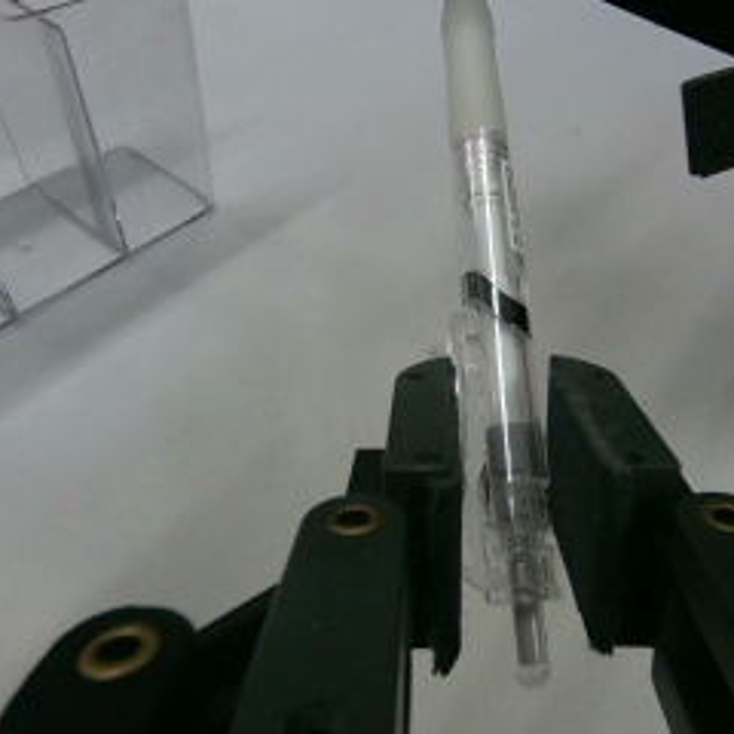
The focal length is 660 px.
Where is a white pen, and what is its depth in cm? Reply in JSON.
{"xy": [493, 328], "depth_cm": 9.2}
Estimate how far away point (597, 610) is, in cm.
7.4
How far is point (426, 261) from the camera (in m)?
0.255
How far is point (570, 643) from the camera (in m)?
0.169
